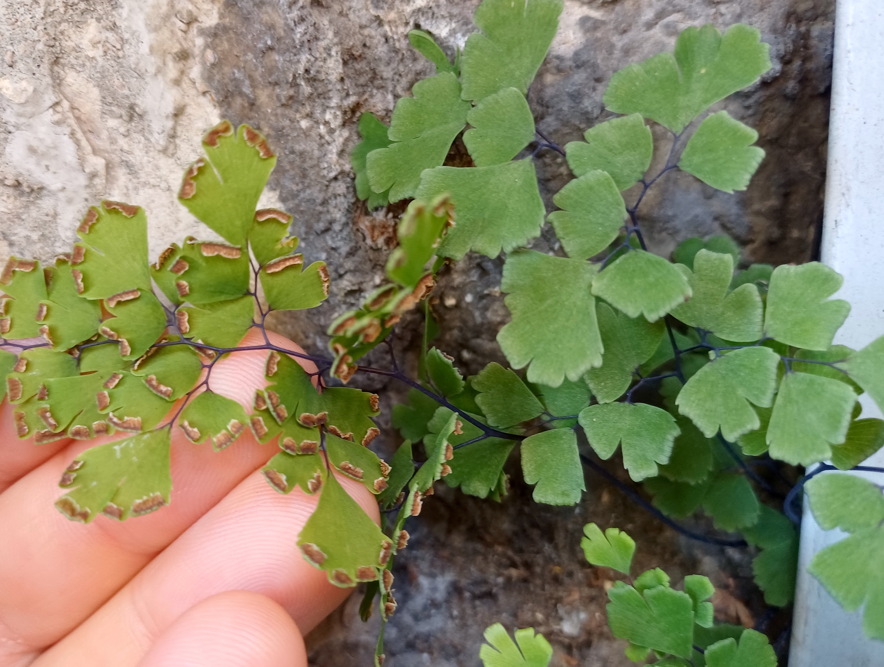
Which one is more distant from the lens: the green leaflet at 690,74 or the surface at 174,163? The surface at 174,163
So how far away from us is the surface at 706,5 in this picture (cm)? 8.6cm
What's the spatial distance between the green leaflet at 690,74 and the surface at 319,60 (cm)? 4.7cm
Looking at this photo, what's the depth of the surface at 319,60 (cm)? 9.4cm
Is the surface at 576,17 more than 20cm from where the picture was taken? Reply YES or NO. NO
